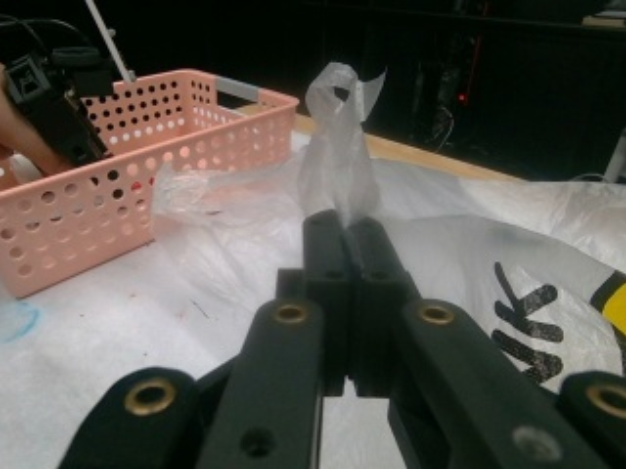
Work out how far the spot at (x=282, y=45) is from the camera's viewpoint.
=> 148.7 cm.
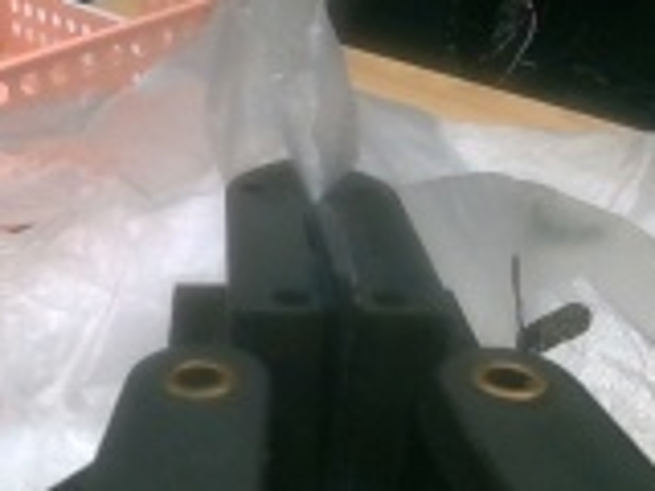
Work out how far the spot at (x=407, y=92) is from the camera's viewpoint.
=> 55.2 cm.
